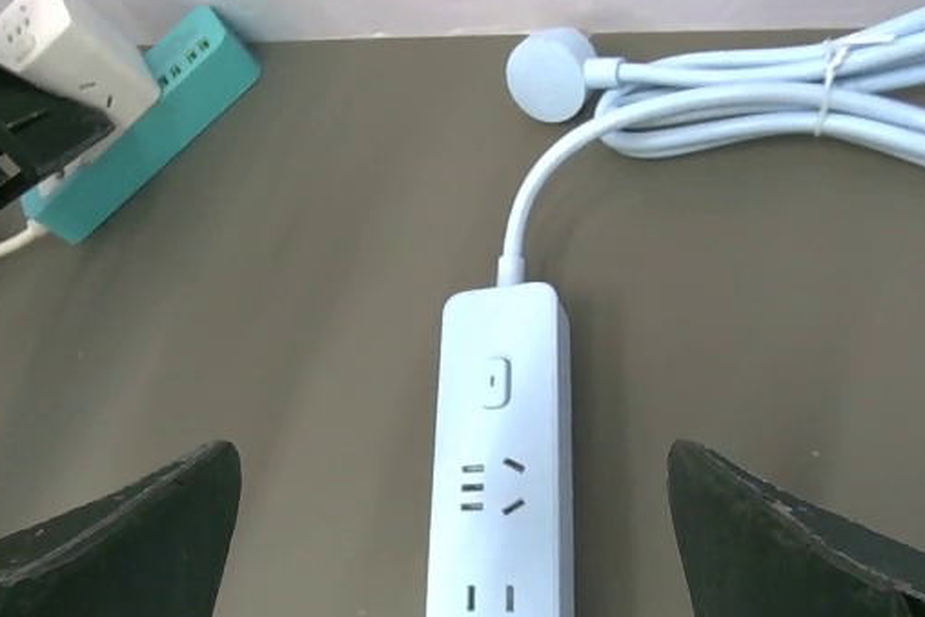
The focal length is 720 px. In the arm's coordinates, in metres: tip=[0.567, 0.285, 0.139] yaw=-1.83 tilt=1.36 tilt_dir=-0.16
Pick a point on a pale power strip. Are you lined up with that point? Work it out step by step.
Pale power strip: at (499, 537)
Going straight down, the gripper lands at: (574, 543)
Error right in the image ≈ -0.022 m
Error up in the image ≈ 0.002 m
Image right, in the arm's axes = (cos(yaw), sin(yaw)) = (cos(-1.83), sin(-1.83)) = (-0.256, -0.967)
Image up, in the arm's axes = (-sin(yaw), cos(yaw)) = (0.967, -0.256)
Move = error right × image right + error up × image up = -0.022 × (-0.256, -0.967) + 0.002 × (0.967, -0.256) = (0.008, 0.021) m
New position = tip + move = (0.567, 0.285) + (0.008, 0.021) = (0.575, 0.306) m
Length of the move = √(0.008² + 0.021²) = 0.022 m
Lined up (within 0.02 m)? 0.022 ≥ 0.02, so no
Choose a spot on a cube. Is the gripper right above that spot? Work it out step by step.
Cube: at (53, 35)
Going straight down, the gripper lands at: (574, 543)
Error right in the image ≈ -0.221 m
Error up in the image ≈ 0.247 m
Image right, in the arm's axes = (cos(yaw), sin(yaw)) = (cos(-1.83), sin(-1.83)) = (-0.256, -0.967)
Image up, in the arm's axes = (-sin(yaw), cos(yaw)) = (0.967, -0.256)
Move = error right × image right + error up × image up = -0.221 × (-0.256, -0.967) + 0.247 × (0.967, -0.256) = (0.295, 0.150) m
New position = tip + move = (0.567, 0.285) + (0.295, 0.150) = (0.862, 0.435) m
Length of the move = √(0.295² + 0.150²) = 0.331 m
Lined up (within 0.02 m)? 0.331 ≥ 0.02, so no
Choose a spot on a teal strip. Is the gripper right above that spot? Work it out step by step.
Teal strip: at (144, 128)
Going straight down, the gripper lands at: (574, 543)
Error right in the image ≈ -0.227 m
Error up in the image ≈ 0.247 m
Image right, in the arm's axes = (cos(yaw), sin(yaw)) = (cos(-1.83), sin(-1.83)) = (-0.256, -0.967)
Image up, in the arm's axes = (-sin(yaw), cos(yaw)) = (0.967, -0.256)
Move = error right × image right + error up × image up = -0.227 × (-0.256, -0.967) + 0.247 × (0.967, -0.256) = (0.297, 0.156) m
New position = tip + move = (0.567, 0.285) + (0.297, 0.156) = (0.864, 0.441) m
Length of the move = √(0.297² + 0.156²) = 0.335 m
Lined up (within 0.02 m)? 0.335 ≥ 0.02, so no
